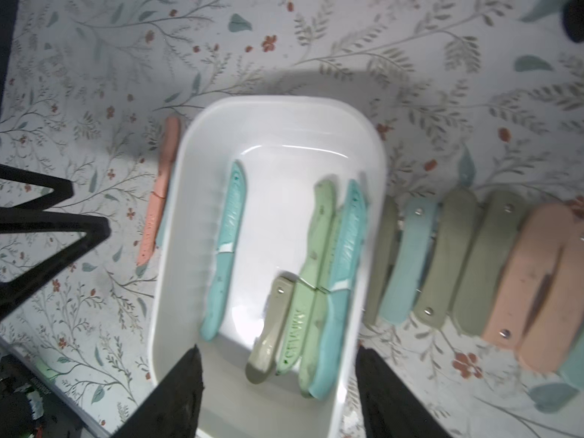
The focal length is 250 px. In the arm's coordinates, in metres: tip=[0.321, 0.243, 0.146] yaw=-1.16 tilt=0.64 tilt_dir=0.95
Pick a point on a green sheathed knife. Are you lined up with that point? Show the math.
Green sheathed knife: pixel (303, 301)
Spot straight below the gripper: (336, 297)
Gap right in the picture ~ -0.032 m
Gap up in the picture ~ -0.008 m
Picture right, in the arm's axes = (cos(yaw), sin(yaw)) = (cos(-1.16), sin(-1.16)) = (0.399, -0.917)
Picture up, in the arm's axes = (-sin(yaw), cos(yaw)) = (0.917, 0.399)
Move = gap right * picture right + gap up * picture up = -0.032 * (0.399, -0.917) + (-0.008) * (0.917, 0.399) = (-0.020, 0.026) m
New position = tip + move = (0.321, 0.243) + (-0.020, 0.026) = (0.301, 0.269) m
Length of the move = sqrt((-0.020)**2 + 0.026**2) = 0.033 m
Lined up (within 0.02 m)? 0.033 >= 0.02, so no
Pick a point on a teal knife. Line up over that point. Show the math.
Teal knife: pixel (238, 187)
Spot straight below the gripper: (336, 297)
Gap right in the picture ~ -0.098 m
Gap up in the picture ~ 0.092 m
Picture right, in the arm's axes = (cos(yaw), sin(yaw)) = (cos(-1.16), sin(-1.16)) = (0.399, -0.917)
Picture up, in the arm's axes = (-sin(yaw), cos(yaw)) = (0.917, 0.399)
Move = gap right * picture right + gap up * picture up = -0.098 * (0.399, -0.917) + 0.092 * (0.917, 0.399) = (0.045, 0.127) m
New position = tip + move = (0.321, 0.243) + (0.045, 0.127) = (0.366, 0.370) m
Length of the move = sqrt(0.045**2 + 0.127**2) = 0.135 m
Lined up before the move (within 0.02 m)? 0.135 >= 0.02, so no
